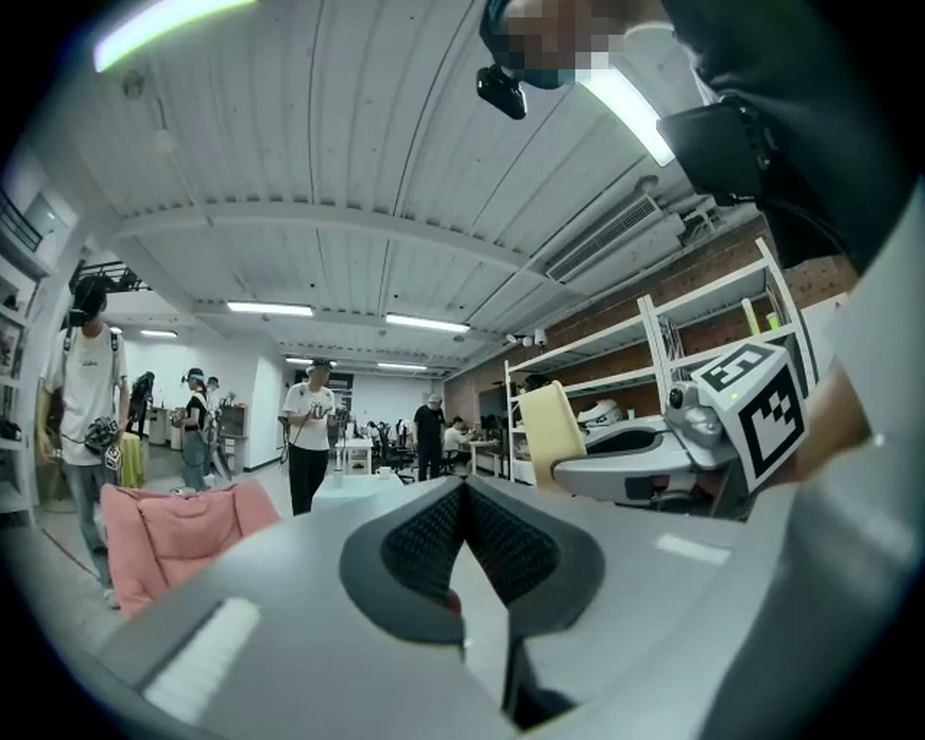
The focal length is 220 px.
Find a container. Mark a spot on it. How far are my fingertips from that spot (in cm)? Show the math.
Where the fingertips would meet: pixel (478, 471), depth ≈ 11.0 cm
Container: pixel (549, 429), depth ≈ 19.1 cm
Ahead = object depth − fingertip depth = 19.1 − 11.0 = 8.1 cm
Right of the fingertips ≈ 7.2 cm
Down from the fingertips ≈ 0.1 cm
Straight-line distance = √(ahead² + right² + down²) = √(8.1² + 7.2² + 0.1²) = 10.8 cm
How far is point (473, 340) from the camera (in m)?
4.80
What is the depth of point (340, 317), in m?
3.43
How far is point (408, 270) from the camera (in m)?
2.58
